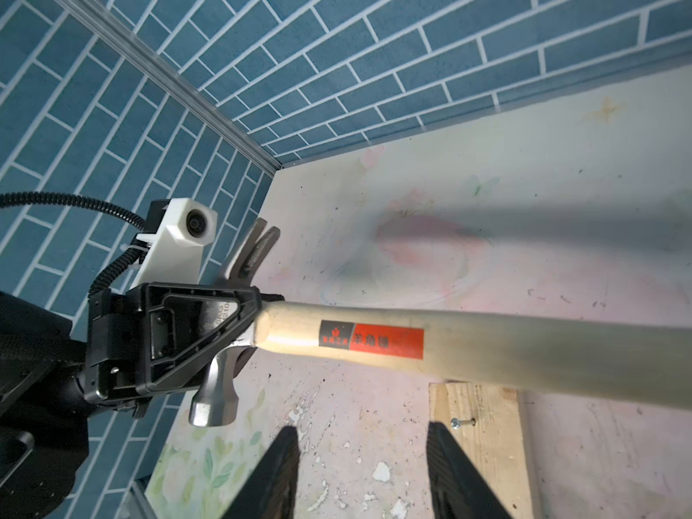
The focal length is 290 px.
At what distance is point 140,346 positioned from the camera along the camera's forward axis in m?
0.186

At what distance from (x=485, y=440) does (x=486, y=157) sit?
0.327m

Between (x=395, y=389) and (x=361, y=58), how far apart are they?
0.449 m

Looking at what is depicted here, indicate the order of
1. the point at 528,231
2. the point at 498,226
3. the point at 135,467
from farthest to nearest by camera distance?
the point at 135,467 → the point at 498,226 → the point at 528,231

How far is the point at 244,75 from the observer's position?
0.568 metres

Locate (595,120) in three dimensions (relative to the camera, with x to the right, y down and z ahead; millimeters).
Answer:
(289, -149, 331)

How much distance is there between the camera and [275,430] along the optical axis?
435 millimetres

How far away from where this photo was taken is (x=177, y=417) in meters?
0.606

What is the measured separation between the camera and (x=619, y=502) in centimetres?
20.7

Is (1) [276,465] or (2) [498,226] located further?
(2) [498,226]

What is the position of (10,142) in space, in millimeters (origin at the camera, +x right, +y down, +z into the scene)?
(-529, -172, 485)

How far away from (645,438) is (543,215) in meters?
0.209

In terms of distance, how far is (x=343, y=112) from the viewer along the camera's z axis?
0.568 m

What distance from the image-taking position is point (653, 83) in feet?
1.019

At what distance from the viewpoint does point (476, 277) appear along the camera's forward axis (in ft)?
1.122

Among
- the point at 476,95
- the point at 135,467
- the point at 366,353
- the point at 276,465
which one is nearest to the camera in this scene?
the point at 276,465

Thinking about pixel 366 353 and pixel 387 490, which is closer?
pixel 366 353

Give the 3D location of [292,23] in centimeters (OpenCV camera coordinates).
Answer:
(-7.8, -32.5, 44.6)

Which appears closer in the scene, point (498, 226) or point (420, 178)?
point (498, 226)

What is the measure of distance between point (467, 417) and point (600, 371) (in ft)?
0.585

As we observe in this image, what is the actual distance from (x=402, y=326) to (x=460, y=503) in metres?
0.083

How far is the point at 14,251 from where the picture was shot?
491 mm

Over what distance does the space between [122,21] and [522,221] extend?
0.742 meters
